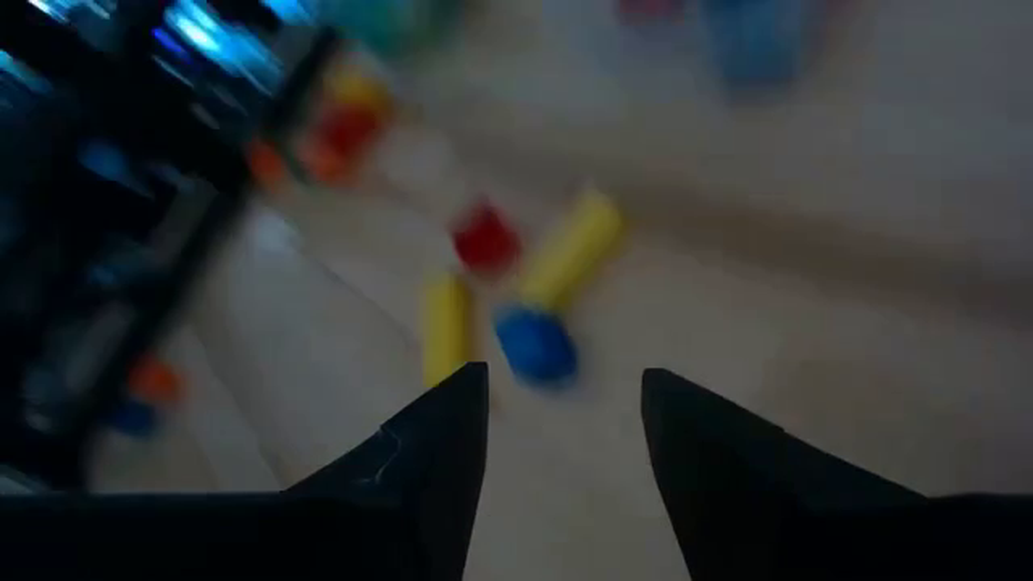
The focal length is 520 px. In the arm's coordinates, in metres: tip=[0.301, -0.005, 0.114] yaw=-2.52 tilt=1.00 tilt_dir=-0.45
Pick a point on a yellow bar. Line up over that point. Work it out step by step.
Yellow bar: pixel (568, 259)
Where the gripper would land: (746, 461)
Offset right in the picture ≈ -0.064 m
Offset up in the picture ≈ 0.104 m
Picture right, in the arm's axes = (cos(yaw), sin(yaw)) = (cos(-2.52), sin(-2.52)) = (-0.813, -0.582)
Picture up, in the arm's axes = (-sin(yaw), cos(yaw)) = (0.582, -0.813)
Move = offset right × picture right + offset up × picture up = -0.064 × (-0.813, -0.582) + 0.104 × (0.582, -0.813) = (0.113, -0.047) m
Goal = tip + move = (0.301, -0.005) + (0.113, -0.047) = (0.414, -0.052) m
Distance to move = √(0.113² + (-0.047)²) = 0.122 m
Lined up before moving (within 0.02 m)? 0.122 ≥ 0.02, so no
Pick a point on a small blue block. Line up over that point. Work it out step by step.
Small blue block: pixel (536, 341)
Where the gripper would land: (746, 461)
Offset right in the picture ≈ -0.072 m
Offset up in the picture ≈ 0.055 m
Picture right, in the arm's axes = (cos(yaw), sin(yaw)) = (cos(-2.52), sin(-2.52)) = (-0.813, -0.582)
Picture up, in the arm's axes = (-sin(yaw), cos(yaw)) = (0.582, -0.813)
Move = offset right × picture right + offset up × picture up = -0.072 × (-0.813, -0.582) + 0.055 × (0.582, -0.813) = (0.091, -0.003) m
Goal = tip + move = (0.301, -0.005) + (0.091, -0.003) = (0.392, -0.008) m
Distance to move = √(0.091² + (-0.003)²) = 0.091 m
Lined up before moving (within 0.02 m)? 0.091 ≥ 0.02, so no
